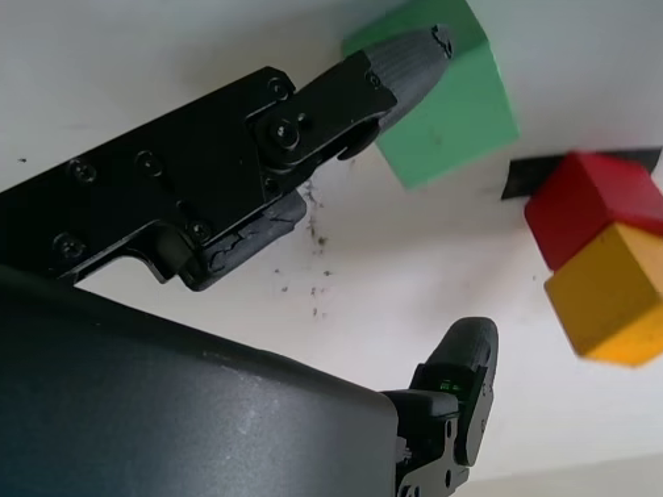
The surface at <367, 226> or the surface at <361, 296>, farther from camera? surface at <361, 296>
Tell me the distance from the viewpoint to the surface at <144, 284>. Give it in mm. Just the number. 302
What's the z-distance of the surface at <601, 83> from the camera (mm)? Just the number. 232
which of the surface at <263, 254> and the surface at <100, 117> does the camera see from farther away surface at <263, 254>
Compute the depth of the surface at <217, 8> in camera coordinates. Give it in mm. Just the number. 192
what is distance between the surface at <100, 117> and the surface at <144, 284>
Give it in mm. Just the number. 112
